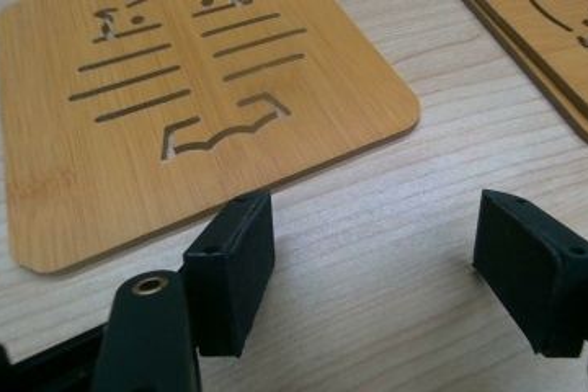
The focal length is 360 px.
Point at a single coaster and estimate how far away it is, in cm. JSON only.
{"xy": [155, 115], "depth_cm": 12.8}
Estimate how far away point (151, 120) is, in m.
0.127
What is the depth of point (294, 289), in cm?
10.1
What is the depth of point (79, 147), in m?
0.120
